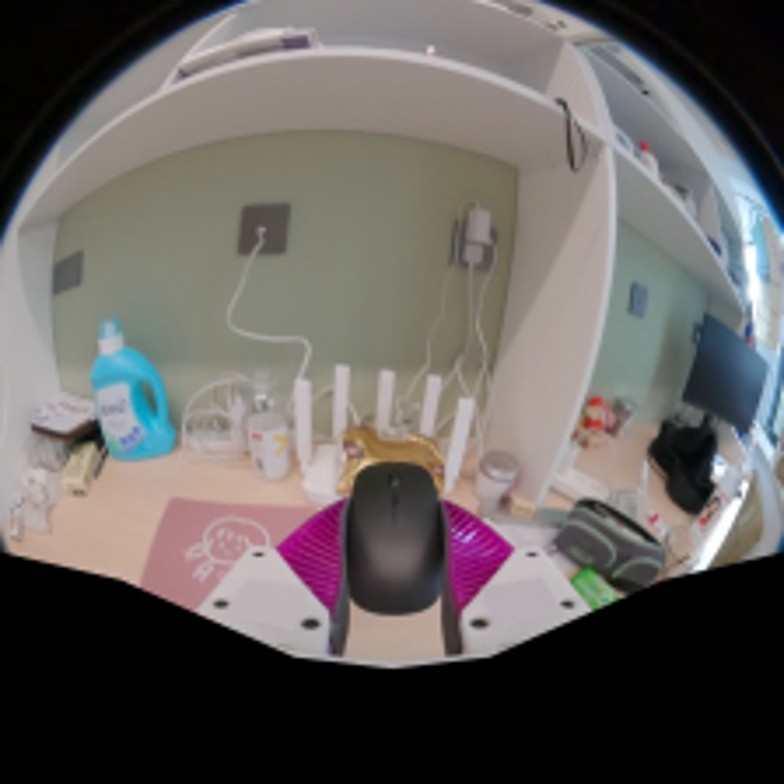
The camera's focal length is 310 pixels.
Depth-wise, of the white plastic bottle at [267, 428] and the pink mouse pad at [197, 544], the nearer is the pink mouse pad.
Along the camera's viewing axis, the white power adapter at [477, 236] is 46.9cm out.
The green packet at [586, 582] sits 29.4cm from the camera.
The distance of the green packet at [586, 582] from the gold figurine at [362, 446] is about 39.3cm.
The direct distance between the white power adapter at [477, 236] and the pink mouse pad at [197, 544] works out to 66.0cm.
